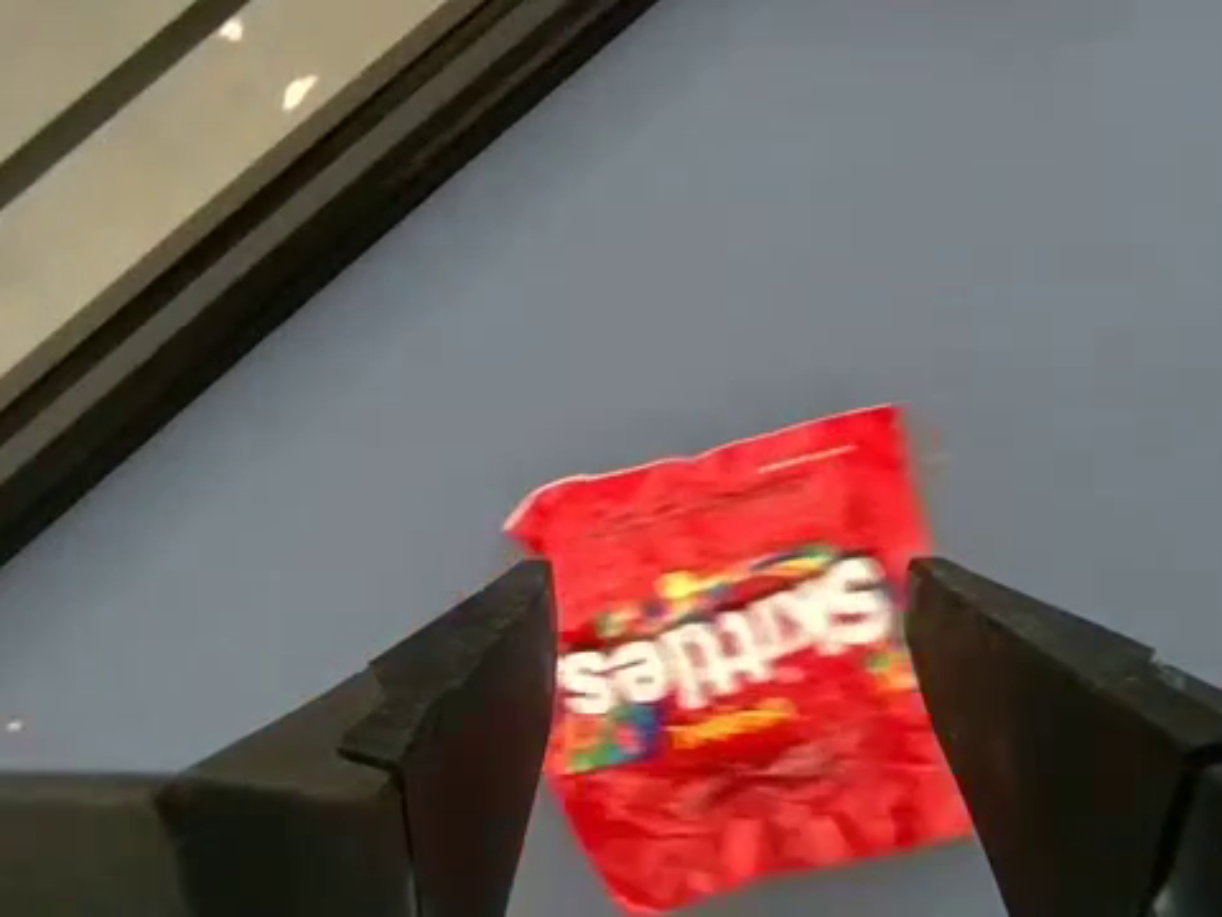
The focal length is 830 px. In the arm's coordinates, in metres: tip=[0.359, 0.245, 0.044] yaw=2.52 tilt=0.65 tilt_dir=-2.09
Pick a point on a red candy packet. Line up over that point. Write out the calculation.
Red candy packet: at (744, 765)
Going straight down, the gripper lands at: (729, 634)
Gap right in the image ≈ 0.002 m
Gap up in the image ≈ -0.021 m
Image right, in the arm's axes = (cos(yaw), sin(yaw)) = (cos(2.52), sin(2.52)) = (-0.813, 0.582)
Image up, in the arm's axes = (-sin(yaw), cos(yaw)) = (-0.582, -0.813)
Move = gap right × image right + gap up × image up = 0.002 × (-0.813, 0.582) + (-0.021) × (-0.582, -0.813) = (0.011, 0.018) m
Target = tip + move = (0.359, 0.245) + (0.011, 0.018) = (0.370, 0.263) m
Length of the move = √(0.011² + 0.018²) = 0.021 m
Lined up already (within 0.02 m)? 0.021 ≥ 0.02, so no
